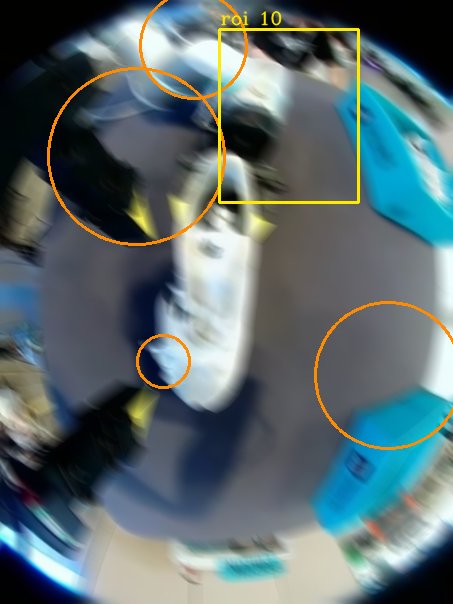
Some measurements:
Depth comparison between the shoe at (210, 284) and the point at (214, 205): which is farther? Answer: Farther: the point at (214, 205)
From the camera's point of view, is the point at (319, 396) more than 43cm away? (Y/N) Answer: N.
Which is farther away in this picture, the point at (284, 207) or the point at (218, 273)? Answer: I think the point at (284, 207).
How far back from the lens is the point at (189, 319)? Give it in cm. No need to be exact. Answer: 18cm.
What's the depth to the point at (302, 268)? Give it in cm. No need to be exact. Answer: Close to 27cm.
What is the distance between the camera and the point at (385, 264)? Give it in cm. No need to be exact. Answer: 27cm or so.
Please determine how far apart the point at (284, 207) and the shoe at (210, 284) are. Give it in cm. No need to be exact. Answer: Looks like 19cm.
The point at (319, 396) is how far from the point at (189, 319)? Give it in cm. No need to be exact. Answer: Just about 26cm.
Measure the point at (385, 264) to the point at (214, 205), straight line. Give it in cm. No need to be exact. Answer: 33cm or so.
